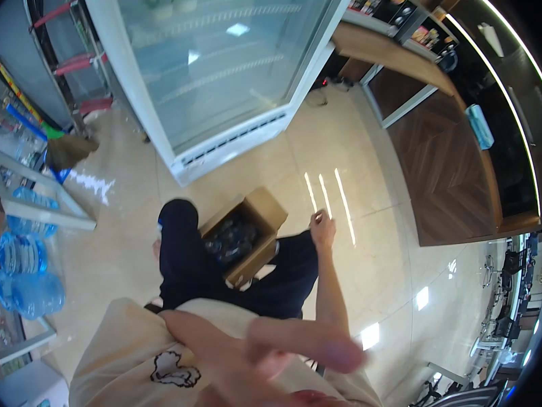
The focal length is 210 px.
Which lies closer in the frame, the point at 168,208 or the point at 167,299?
the point at 167,299

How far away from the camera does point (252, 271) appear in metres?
0.70

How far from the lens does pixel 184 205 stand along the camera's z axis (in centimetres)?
67.4

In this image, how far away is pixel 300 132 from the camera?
1259mm

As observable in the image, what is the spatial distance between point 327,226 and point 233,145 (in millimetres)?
507

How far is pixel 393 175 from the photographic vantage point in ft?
4.52

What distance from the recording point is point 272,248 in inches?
29.06

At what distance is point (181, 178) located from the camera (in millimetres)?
802

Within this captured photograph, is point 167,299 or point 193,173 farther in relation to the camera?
point 193,173

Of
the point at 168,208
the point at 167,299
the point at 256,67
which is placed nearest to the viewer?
the point at 167,299

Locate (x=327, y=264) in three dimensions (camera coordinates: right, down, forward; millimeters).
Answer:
(154, 162, 532)

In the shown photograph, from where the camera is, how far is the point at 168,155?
61.9 centimetres

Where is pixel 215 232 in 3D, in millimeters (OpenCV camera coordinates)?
(-240, 128, 884)

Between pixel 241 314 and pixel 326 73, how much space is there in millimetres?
1651

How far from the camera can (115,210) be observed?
830 mm

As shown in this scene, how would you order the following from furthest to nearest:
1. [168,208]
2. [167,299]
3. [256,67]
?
[256,67], [168,208], [167,299]

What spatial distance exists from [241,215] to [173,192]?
42.0 cm

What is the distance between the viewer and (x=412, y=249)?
4.265ft

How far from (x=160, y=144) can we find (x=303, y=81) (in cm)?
57.7

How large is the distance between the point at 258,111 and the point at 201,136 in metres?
0.26

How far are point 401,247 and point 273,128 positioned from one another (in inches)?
48.18

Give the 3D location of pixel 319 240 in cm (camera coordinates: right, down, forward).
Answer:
(14.5, 10.6, 59.5)
